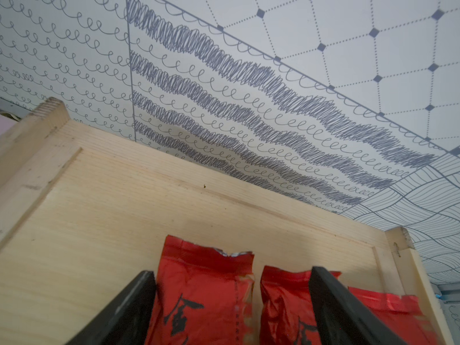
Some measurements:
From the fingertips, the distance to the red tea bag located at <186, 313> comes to 1 inch.
